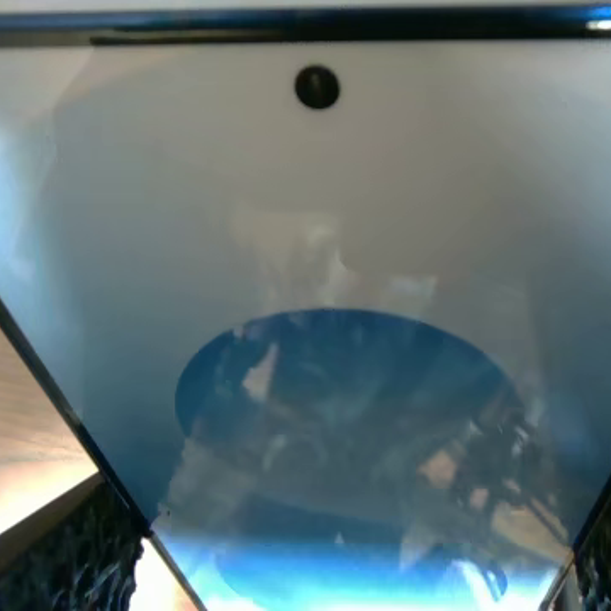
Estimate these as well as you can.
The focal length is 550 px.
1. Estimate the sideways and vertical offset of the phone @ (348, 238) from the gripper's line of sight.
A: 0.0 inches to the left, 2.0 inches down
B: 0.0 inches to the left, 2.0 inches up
B
